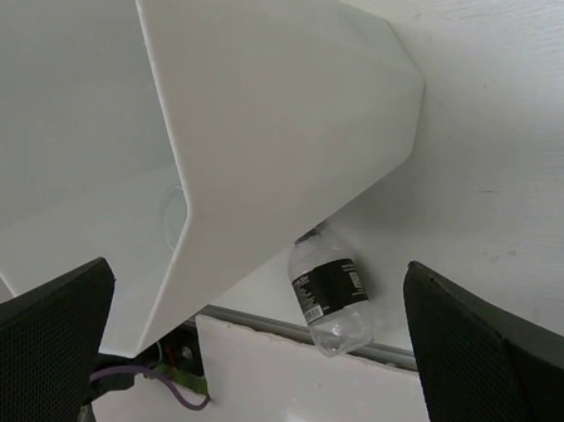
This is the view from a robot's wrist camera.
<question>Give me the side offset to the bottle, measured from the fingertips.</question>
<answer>Right 4.8 cm.</answer>
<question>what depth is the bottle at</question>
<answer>43.8 cm.</answer>
